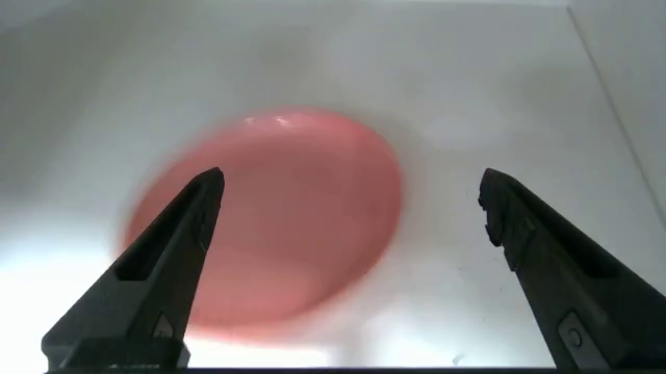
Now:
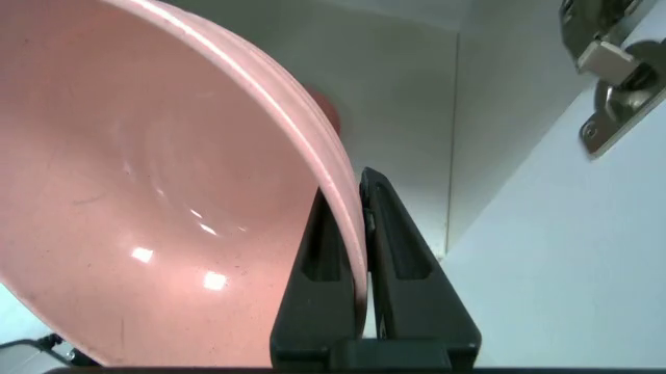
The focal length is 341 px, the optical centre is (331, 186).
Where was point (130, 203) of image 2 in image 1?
out of view
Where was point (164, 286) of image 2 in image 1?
out of view
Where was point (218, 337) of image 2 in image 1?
out of view
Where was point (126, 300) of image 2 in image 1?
out of view
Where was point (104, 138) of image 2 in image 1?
out of view
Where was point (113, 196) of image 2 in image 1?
out of view
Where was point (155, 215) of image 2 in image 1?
out of view
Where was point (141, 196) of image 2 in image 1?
out of view
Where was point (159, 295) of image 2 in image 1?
out of view
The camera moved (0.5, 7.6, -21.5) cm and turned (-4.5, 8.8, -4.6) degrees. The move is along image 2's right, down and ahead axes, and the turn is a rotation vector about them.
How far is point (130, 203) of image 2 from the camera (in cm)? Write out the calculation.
Same point in image 1: out of view, so can't triangulate
Depth ≈ 15.2 cm
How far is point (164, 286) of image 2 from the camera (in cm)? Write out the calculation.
Same point in image 1: out of view, so can't triangulate
Depth ≈ 15.3 cm
